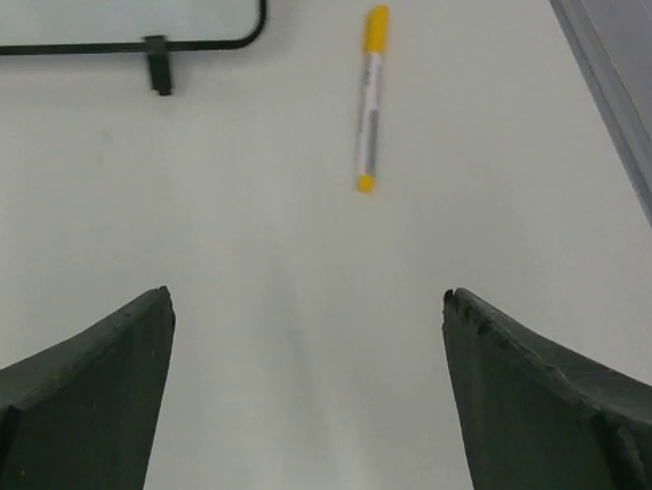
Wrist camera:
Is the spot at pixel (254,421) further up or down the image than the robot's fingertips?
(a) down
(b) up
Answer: a
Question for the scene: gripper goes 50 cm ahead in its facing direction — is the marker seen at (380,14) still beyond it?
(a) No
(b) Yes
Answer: a
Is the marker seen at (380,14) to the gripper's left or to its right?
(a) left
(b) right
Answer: b
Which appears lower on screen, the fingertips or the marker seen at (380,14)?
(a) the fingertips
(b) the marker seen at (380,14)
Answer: a
